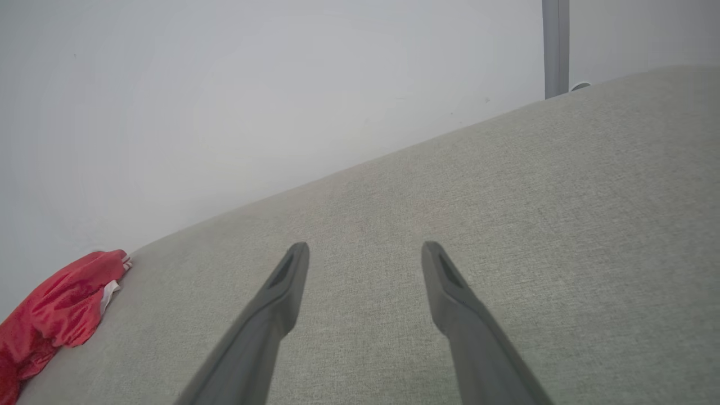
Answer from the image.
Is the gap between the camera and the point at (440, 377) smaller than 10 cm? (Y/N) N
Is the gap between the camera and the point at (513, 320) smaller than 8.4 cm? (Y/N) N
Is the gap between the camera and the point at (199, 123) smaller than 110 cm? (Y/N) Y
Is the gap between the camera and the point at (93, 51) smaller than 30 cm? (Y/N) N
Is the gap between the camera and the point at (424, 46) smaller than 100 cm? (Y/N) Y
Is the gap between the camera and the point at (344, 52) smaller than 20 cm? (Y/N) N
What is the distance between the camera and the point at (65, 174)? 64.5 cm, roughly.
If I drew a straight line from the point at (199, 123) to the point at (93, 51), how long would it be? Around 21.2 cm, point to point.
